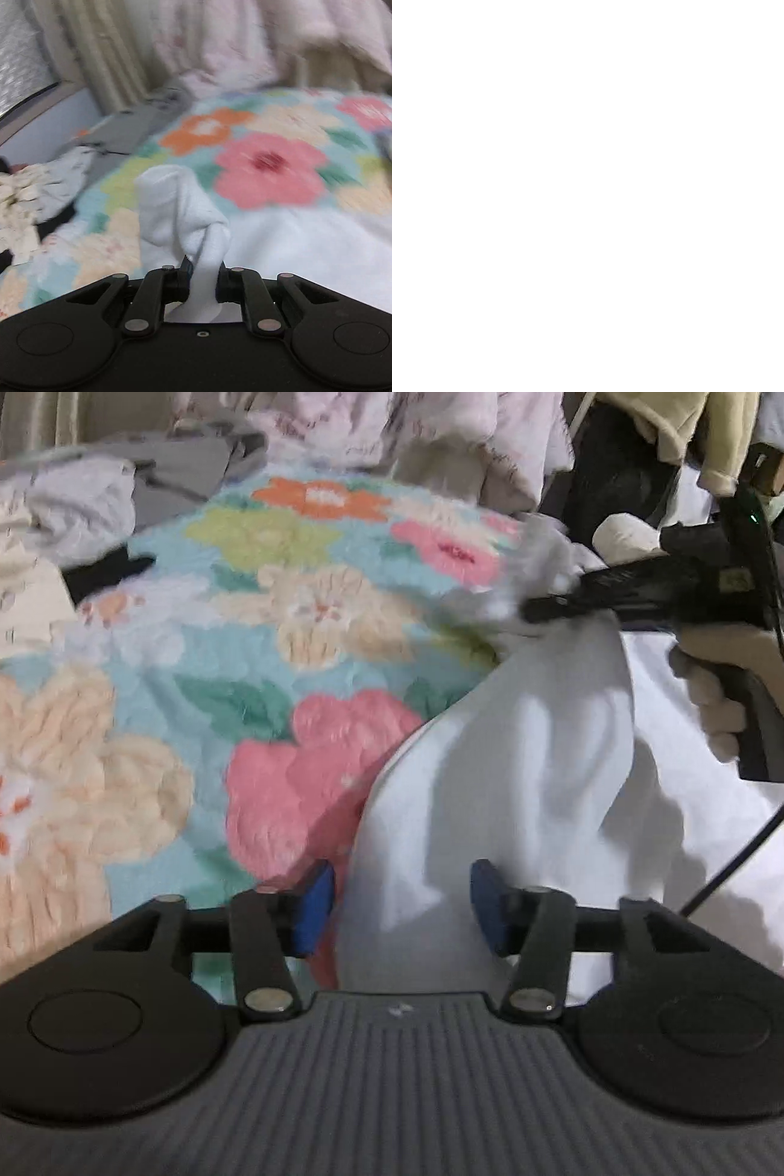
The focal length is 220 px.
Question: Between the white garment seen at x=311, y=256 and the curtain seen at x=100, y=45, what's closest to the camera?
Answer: white garment

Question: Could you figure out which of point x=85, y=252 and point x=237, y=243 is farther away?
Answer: point x=85, y=252

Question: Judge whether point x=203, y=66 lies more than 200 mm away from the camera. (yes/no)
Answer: yes

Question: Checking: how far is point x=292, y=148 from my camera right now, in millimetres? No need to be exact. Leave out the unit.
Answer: 303

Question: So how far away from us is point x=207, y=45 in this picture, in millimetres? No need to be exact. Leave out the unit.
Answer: 530

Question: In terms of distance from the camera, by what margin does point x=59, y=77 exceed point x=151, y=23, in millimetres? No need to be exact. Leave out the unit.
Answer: 209

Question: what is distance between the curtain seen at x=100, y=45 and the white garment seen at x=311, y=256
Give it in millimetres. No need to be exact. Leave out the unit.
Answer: 1178

